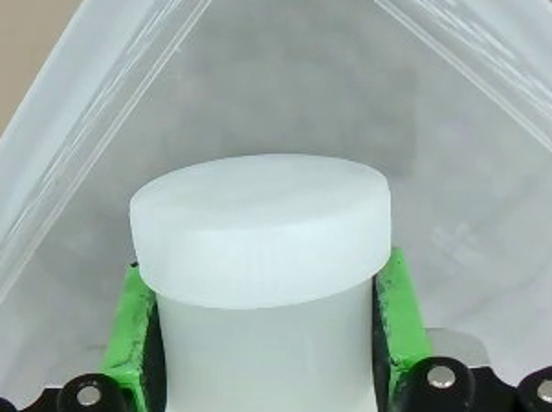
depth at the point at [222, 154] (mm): 159
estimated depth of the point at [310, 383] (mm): 122
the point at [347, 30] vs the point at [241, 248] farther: point at [347, 30]
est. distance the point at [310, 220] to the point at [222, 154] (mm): 52
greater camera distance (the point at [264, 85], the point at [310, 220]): point at [264, 85]
